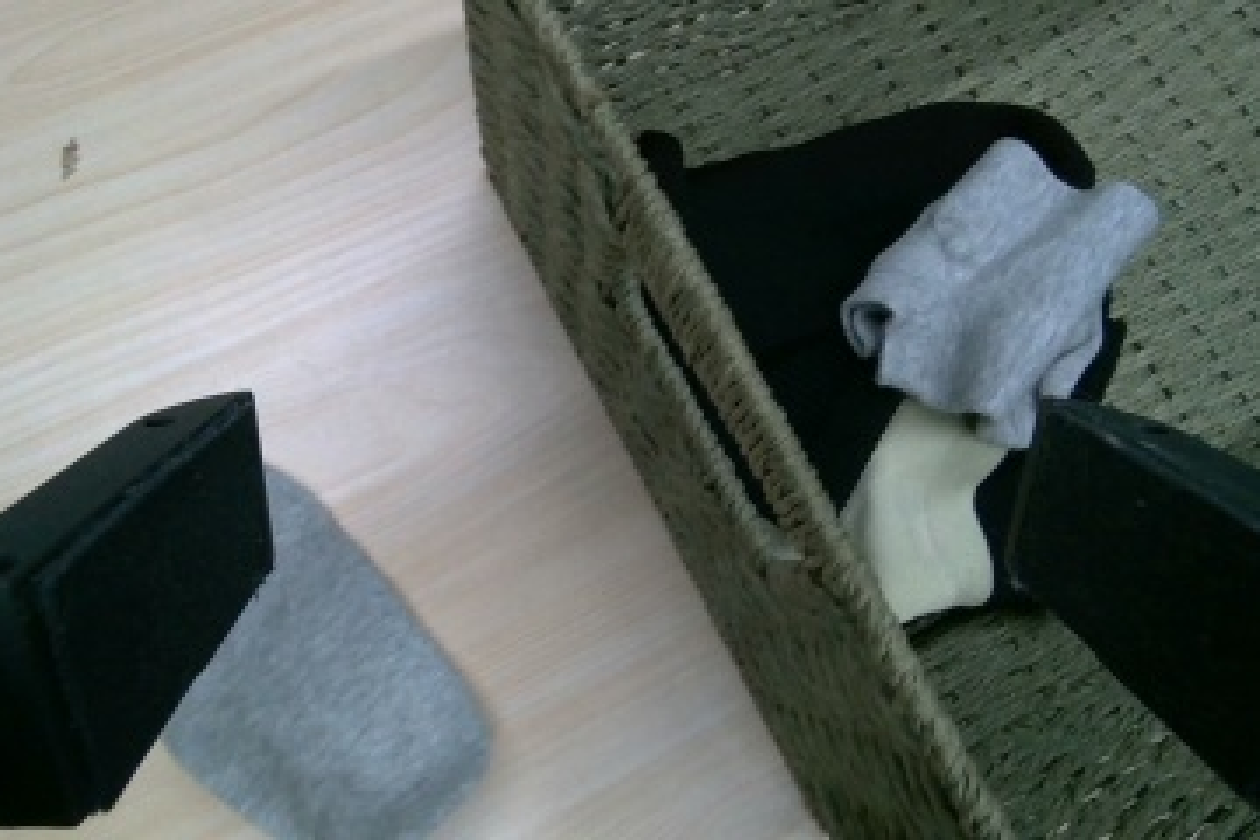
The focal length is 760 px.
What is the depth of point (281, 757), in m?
0.233
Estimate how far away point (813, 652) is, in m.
0.176
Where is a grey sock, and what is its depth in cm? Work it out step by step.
Pixel: (327, 729)
Edge pixels: (210, 790), (400, 600)
Size in the image = sqrt((400 - 210)**2 + (790 - 600)**2) = 269 px
Actual size ~ 7.9 cm
Distance = focal length * actual size / size in the image = 760 * 7.9 / 269 = 22.3 cm
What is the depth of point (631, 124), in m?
0.281
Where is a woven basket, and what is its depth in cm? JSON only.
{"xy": [1044, 768], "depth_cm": 23.5}
